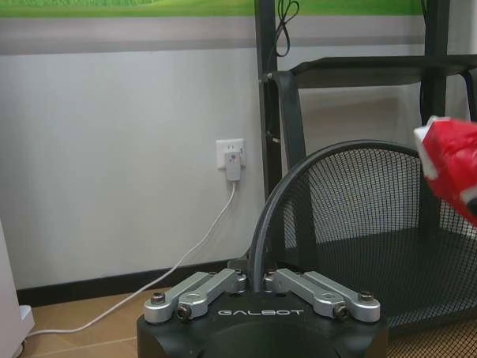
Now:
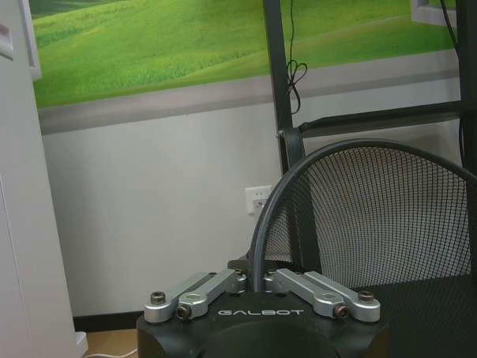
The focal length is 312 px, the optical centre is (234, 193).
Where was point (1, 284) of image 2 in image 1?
out of view
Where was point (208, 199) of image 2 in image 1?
[175, 151]
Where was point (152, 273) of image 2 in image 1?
[106, 236]
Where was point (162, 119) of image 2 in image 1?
[121, 54]
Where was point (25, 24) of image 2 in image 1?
out of view
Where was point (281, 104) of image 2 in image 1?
[268, 45]
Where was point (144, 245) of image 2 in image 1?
[97, 203]
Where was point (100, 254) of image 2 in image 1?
[39, 215]
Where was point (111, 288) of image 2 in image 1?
[54, 256]
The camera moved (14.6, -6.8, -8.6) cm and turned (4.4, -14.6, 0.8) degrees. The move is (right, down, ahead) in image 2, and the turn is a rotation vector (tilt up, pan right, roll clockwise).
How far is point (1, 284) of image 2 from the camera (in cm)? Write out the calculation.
In image 1: out of view, so can't triangulate
Depth by eye ≈ 60.3 cm
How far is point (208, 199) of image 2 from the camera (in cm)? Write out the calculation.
In image 1: (175, 151)
Lens distortion: small
Corrected for the turn = (175, 151) rotated by (-4.4, 14.6, -0.8) degrees = (255, 176)
Shift in x = 255 − 208 = 47 px
Pixels from centre = 255 − 234 = 21 px
Depth = (focal length × move right − pixels from centre × move ahead) ÷ shift = (312 × 14.6 − 21 × (-8.6)) ÷ 47 = (4555.2 − (-180.6)) ÷ 47 = 4735.8 ÷ 47 = 100.8 cm
